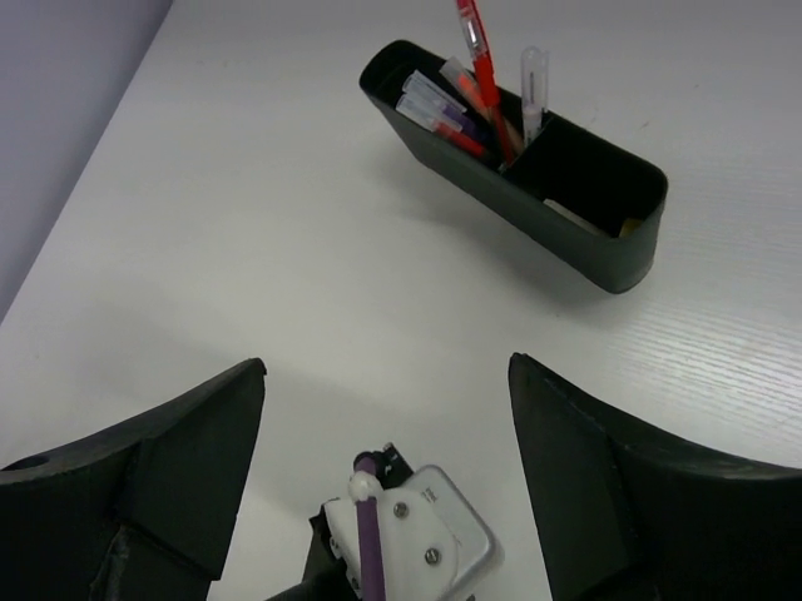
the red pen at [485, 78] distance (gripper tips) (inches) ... 9.4
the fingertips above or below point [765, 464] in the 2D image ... above
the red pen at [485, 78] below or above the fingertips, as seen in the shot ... above
